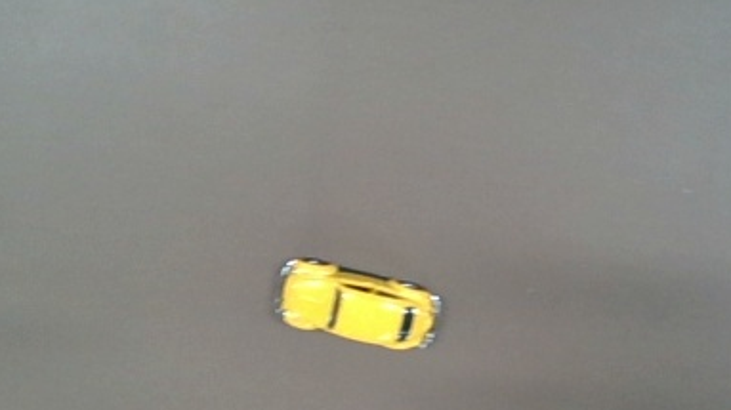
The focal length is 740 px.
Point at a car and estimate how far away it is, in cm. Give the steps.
Location: (323, 296)
Endpoints: (279, 288), (437, 322)
Size in the image = √((437 - 279)² + (322 - 288)²) = 162 px
Physical size ≈ 11.3 cm
Distance = focal length × physical size / size in the image = 740 × 11.3 / 162 = 51.6 cm
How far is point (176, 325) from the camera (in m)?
0.531
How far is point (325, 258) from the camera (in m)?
0.521
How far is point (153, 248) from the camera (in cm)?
51.6
